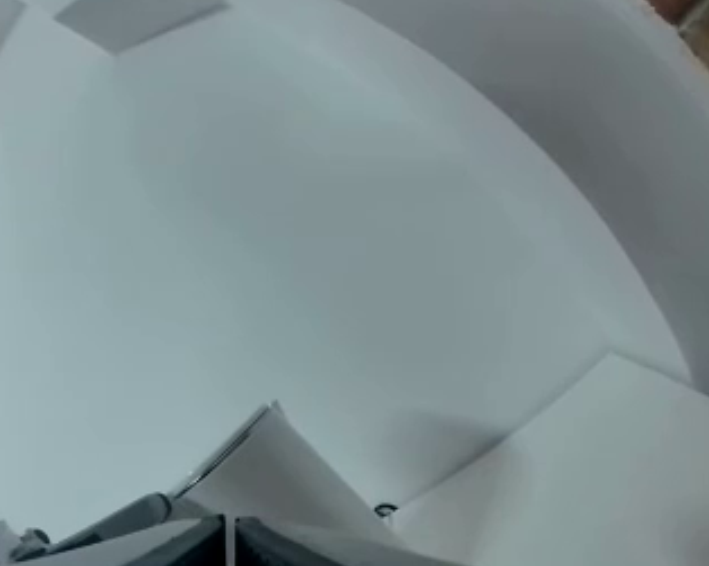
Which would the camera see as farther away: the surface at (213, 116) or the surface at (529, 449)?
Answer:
surface at (213, 116)
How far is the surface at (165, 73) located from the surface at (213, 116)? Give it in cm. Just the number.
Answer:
12.7
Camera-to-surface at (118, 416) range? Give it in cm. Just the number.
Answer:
46.6
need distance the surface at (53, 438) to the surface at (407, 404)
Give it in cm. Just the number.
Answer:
72.4
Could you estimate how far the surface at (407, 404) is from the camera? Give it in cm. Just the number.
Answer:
42.6
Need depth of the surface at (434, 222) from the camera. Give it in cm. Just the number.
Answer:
42.4
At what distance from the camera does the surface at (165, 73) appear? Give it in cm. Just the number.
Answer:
45.3
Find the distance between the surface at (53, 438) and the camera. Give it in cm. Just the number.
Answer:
48.5
